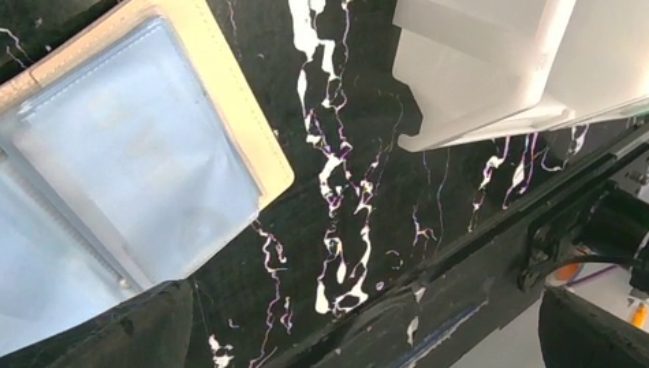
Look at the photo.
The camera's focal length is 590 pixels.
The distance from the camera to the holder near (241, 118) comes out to 9.2 in.
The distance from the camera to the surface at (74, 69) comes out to 7.2 in.
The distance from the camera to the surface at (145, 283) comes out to 9.1 in.
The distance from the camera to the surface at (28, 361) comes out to 3.7 in.
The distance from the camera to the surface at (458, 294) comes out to 17.4 in.
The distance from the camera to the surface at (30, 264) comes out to 7.8 in.
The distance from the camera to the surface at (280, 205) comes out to 10.8 in.
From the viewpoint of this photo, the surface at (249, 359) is 12.2 in away.
